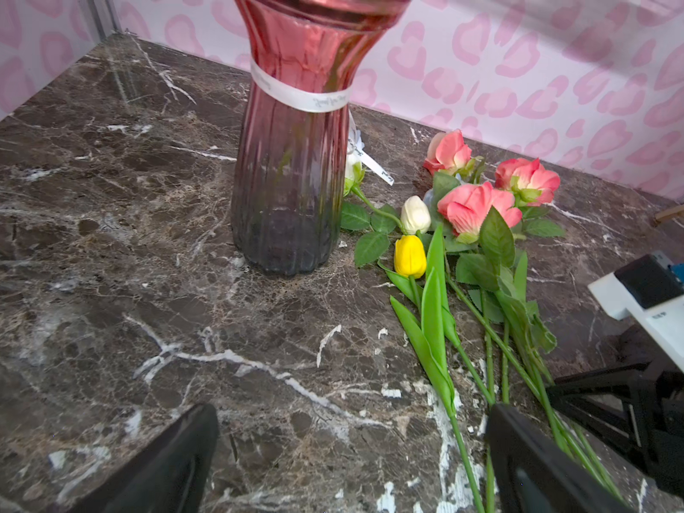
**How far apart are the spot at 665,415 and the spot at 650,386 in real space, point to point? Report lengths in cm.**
1.8

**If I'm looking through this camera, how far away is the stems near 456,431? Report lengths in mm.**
234

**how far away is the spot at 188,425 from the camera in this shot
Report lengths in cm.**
8.2

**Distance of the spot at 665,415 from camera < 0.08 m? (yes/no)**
no

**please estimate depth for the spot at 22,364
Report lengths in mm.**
205

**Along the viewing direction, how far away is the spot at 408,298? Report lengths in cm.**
30.8

